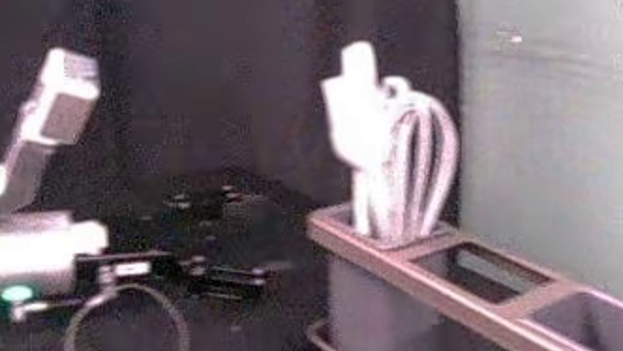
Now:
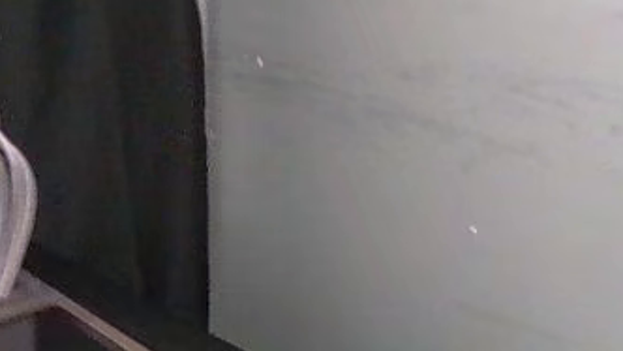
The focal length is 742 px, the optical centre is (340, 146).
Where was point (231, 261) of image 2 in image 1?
[483, 228]
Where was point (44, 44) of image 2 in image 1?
[321, 29]
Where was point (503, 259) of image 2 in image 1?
out of view
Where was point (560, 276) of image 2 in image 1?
out of view
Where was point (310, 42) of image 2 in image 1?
[571, 18]
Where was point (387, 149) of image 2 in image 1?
out of view
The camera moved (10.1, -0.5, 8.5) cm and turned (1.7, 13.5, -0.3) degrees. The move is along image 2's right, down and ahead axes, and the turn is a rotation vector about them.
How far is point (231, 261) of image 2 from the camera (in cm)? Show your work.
In image 1: (483, 228)
Lens distortion: small
Corrected for the turn = (483, 228) rotated by (-1.7, -13.5, 0.3) degrees = (306, 249)
Parallax in x = 306 - 231 = 75 px
Pixels from centre = 306 - 340 = -34 px
Depth = (focal length · move right - pixels from centre · move ahead) / parallax = (742 · 10.1 - (-34) · 8.5) / 75 = (7494.2 - (-289)) / 75 = 7783.2 / 75 = 103.8 cm
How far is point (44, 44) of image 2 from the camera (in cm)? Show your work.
In image 1: (321, 29)
Lens distortion: small
Corrected for the turn = (321, 29) rotated by (-1.7, -13.5, 0.3) degrees = (143, 47)
Parallax in x = 143 - 44 = 99 px
Pixels from centre = 143 - 340 = -197 px
Depth = (focal length · move right - pixels from centre · move ahead) / parallax = (742 · 10.1 - (-197) · 8.5) / 99 = (7494.2 - (-1674.5)) / 99 = 9168.7 / 99 = 92.6 cm
